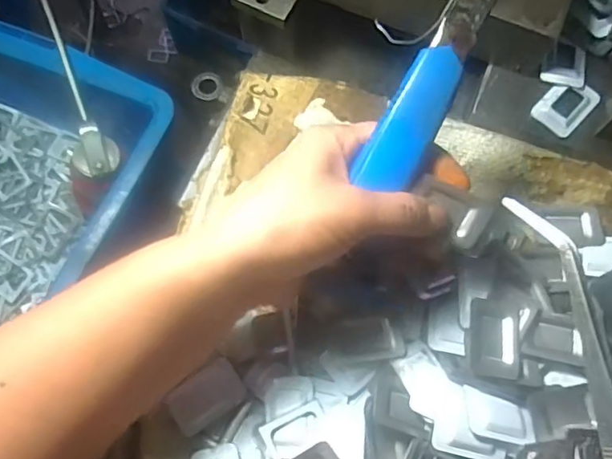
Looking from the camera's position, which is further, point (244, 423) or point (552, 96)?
point (552, 96)

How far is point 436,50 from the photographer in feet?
0.840

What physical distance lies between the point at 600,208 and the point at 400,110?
0.161 metres

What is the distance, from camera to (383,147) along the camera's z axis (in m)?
0.263

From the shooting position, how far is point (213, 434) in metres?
0.299

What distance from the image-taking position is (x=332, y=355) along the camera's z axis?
0.299m

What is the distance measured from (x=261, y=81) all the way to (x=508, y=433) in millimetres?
250

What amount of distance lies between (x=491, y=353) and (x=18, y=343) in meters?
0.226

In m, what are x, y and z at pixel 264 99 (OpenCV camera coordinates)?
(-0.027, -0.084, 0.358)

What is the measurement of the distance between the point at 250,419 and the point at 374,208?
0.455 feet

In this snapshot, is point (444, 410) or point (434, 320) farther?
point (434, 320)

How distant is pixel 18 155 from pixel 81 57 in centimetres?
15.7

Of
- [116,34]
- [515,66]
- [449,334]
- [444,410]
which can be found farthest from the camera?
[116,34]

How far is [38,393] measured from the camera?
0.753 ft

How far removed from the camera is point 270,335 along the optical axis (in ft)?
1.042

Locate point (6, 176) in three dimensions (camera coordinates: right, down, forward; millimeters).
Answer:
(-307, -54, 566)

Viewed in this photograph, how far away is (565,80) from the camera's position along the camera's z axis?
33.8 centimetres

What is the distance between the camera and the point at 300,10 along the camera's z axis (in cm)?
39.5

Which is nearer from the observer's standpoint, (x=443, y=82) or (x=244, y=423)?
(x=443, y=82)

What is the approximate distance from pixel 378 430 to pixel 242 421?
73 mm

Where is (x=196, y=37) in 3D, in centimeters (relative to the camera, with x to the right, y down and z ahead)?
(-24.2, -42.4, 121.9)

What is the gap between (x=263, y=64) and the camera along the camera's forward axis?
1.376 feet

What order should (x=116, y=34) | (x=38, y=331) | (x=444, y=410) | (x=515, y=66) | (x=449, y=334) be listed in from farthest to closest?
1. (x=116, y=34)
2. (x=515, y=66)
3. (x=449, y=334)
4. (x=444, y=410)
5. (x=38, y=331)
